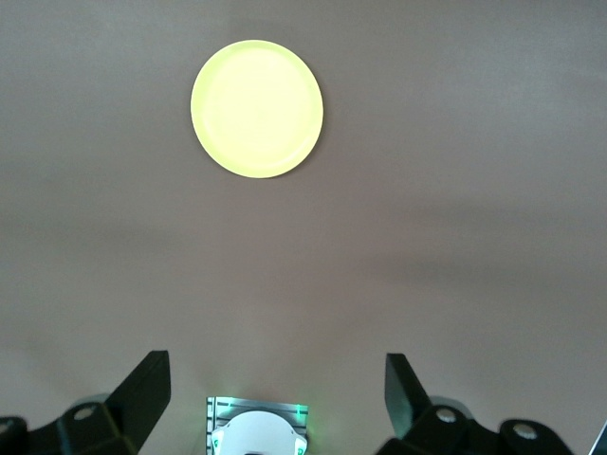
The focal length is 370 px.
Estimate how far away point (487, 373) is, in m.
0.660
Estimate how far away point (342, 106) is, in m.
0.521
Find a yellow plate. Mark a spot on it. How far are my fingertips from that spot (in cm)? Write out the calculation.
Where the fingertips would meet: pixel (281, 362), depth ≈ 16.4 cm
Yellow plate: pixel (256, 106), depth ≈ 52.1 cm
Forward = object depth − fingertip depth = 52.1 − 16.4 = 35.7 cm
Right of the fingertips ≈ -5.9 cm
Down from the fingertips ≈ -23.4 cm
Distance = √(forward² + right² + down²) = √(35.7² + (-5.9)² + (-23.4)²) = 43.1 cm
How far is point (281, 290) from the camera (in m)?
0.616
